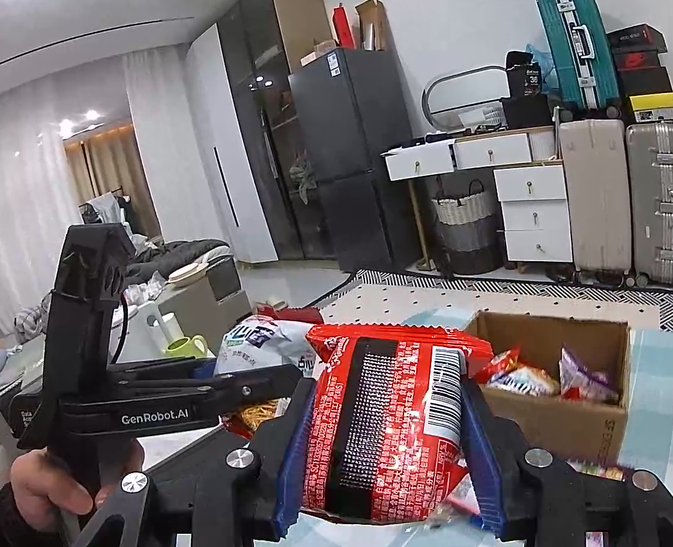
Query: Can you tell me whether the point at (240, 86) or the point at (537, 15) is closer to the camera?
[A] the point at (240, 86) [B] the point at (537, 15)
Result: B
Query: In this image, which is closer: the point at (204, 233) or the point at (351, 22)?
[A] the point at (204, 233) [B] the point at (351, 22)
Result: B
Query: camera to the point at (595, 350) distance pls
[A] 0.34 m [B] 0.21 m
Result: A
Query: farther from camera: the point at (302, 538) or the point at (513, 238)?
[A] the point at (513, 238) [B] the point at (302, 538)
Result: A
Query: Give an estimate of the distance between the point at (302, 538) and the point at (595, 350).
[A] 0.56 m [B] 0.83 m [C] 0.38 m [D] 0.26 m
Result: C
